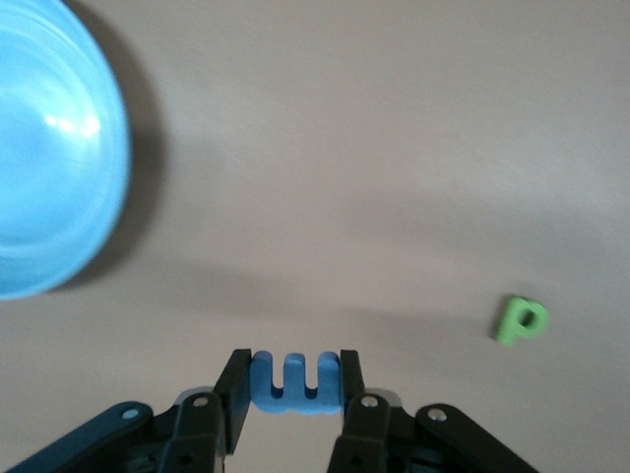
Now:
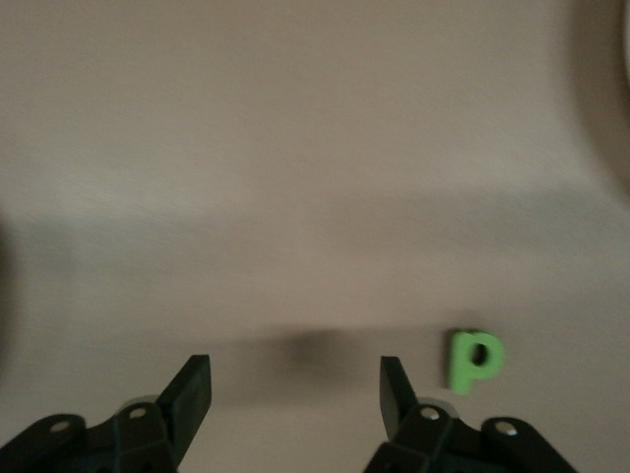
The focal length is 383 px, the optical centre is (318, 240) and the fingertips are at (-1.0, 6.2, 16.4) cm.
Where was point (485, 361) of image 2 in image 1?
[530, 323]
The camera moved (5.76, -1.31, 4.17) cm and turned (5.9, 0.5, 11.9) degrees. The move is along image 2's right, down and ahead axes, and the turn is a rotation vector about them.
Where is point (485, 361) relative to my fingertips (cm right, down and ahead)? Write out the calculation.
Match in image 1: (530, 323)
Lens distortion: small
Corrected for the turn = (530, 323) rotated by (-5.9, -0.5, -11.9) degrees = (547, 318)
Disparity in x = 547 - 485 = 62 px
Pixels from centre = 547 - 318 = 229 px
Depth = (focal length × move right - pixels from centre × move ahead) / disparity = (383 × 5.76 - 229 × 4.17) / 62 = (2206.08 - 954.93) / 62 = 1251.15 / 62 = 20.2 cm
Right of the camera = (x - centre x) × depth / focal length = (485 - 318) × 20.2 / 383 = 8.8 cm
Down from the camera = (y - centre y) × depth / focal length = (361 - 240) × 20.2 / 383 = 6.4 cm
From the fingertips = (right, down, depth) - fingertips = (8.8, 6.4, 20.2) - (-1.0, 6.2, 16.4) = (9.8, 0.2, 3.8) cm
Would closing now pinch that exact spot? no
